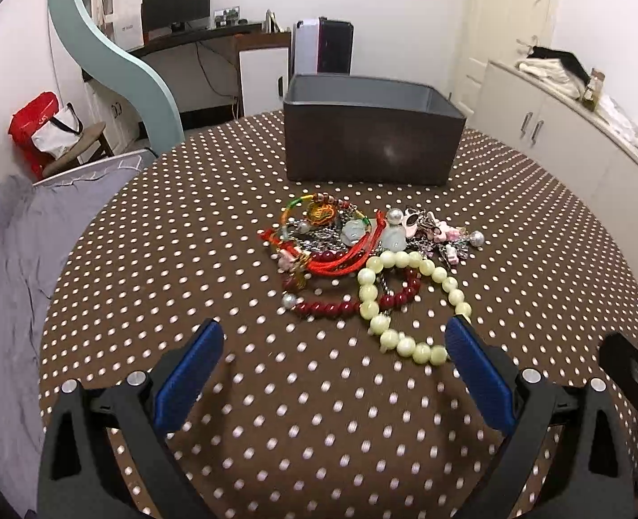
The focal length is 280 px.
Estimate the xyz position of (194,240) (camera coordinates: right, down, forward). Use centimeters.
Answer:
(-8.5, -1.2, 17.6)

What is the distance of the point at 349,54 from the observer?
122.9 centimetres

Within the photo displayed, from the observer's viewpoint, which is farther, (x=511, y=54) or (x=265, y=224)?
(x=511, y=54)

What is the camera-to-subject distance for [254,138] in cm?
26.7

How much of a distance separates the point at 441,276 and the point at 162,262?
0.18m

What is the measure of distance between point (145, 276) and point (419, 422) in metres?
0.18

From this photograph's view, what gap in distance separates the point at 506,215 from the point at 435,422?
7.22 inches

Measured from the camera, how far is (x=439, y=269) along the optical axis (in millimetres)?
153

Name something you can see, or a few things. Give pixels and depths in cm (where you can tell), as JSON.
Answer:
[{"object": "green-and-orange woven bangle", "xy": [315, 209]}, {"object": "open dark rectangular box", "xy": [370, 137], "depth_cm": 18.6}]

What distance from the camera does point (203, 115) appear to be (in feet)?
5.93

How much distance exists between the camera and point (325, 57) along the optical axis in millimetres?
1235

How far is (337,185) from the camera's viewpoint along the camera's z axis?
216 millimetres

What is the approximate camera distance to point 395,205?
20.3cm

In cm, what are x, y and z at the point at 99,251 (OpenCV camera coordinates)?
(-17.2, -0.3, 16.6)

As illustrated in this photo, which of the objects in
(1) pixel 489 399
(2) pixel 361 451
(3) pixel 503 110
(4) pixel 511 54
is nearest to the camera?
(1) pixel 489 399

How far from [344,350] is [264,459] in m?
0.07

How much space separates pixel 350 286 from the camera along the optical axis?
0.513 ft

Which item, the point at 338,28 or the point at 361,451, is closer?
the point at 361,451
